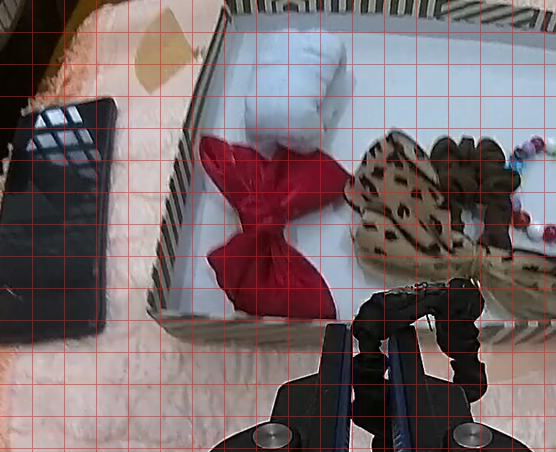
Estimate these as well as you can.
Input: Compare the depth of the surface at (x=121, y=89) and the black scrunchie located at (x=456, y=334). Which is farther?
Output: surface at (x=121, y=89)
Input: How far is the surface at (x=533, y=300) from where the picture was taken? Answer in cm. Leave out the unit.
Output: 20.7
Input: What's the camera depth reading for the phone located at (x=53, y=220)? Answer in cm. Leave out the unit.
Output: 26.8
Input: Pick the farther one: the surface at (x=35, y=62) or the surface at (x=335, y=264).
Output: surface at (x=35, y=62)
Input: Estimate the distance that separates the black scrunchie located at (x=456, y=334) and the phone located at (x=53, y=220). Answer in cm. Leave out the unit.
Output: 22.9
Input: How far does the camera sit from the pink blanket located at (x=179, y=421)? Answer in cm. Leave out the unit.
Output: 21.6
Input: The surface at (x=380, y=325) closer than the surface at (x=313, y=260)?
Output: yes
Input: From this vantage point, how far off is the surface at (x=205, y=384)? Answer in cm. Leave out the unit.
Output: 22.4
